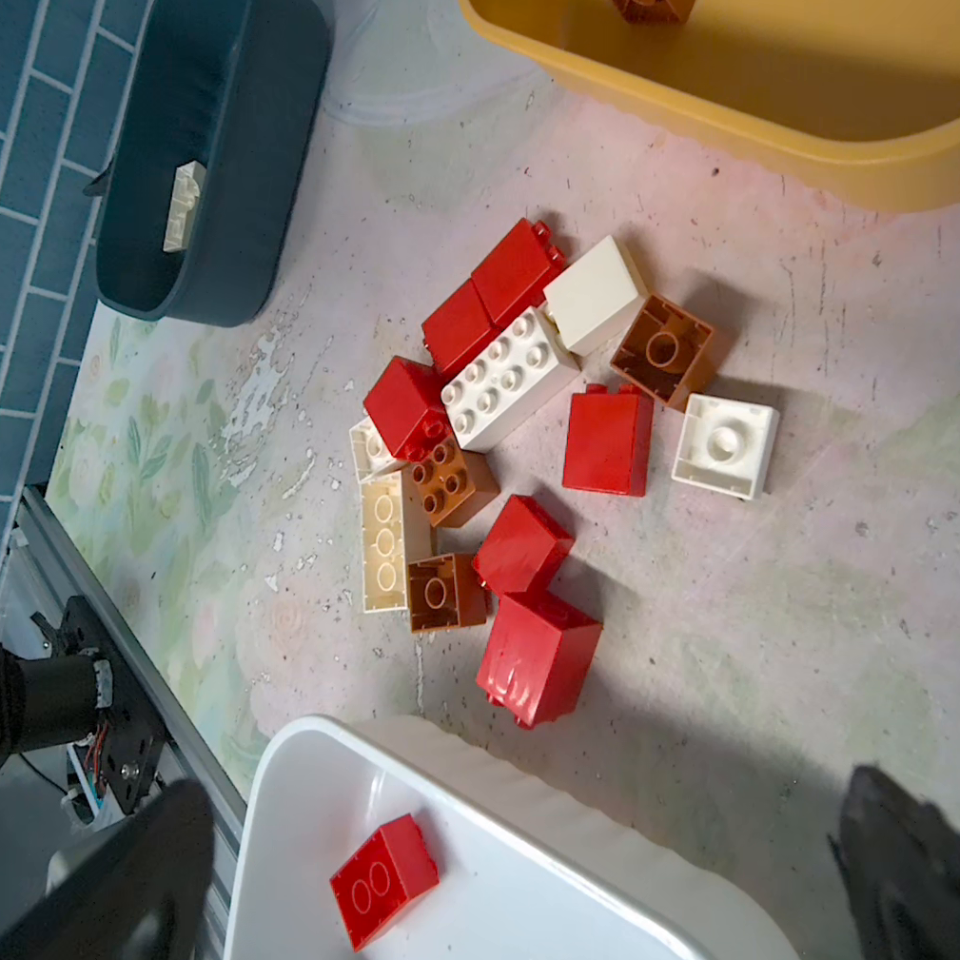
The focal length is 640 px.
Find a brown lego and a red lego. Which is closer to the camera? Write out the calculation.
Brown lego: at (661, 359), depth ≈ 25.7 cm
Red lego: at (388, 874), depth ≈ 29.5 cm
Compare the depths: 25.7 < 29.5
Closer to the camera: brown lego
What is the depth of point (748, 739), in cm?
23.2
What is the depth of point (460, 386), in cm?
31.4
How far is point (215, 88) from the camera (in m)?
0.521
